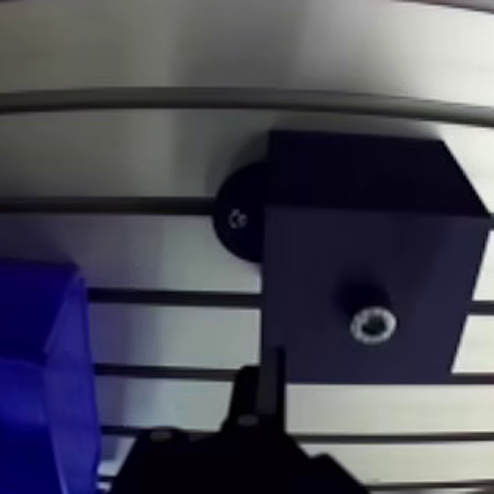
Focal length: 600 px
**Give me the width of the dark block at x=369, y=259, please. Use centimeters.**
Approximately 7.3 centimeters.

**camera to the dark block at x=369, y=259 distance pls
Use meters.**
Somewhere near 0.196 meters.

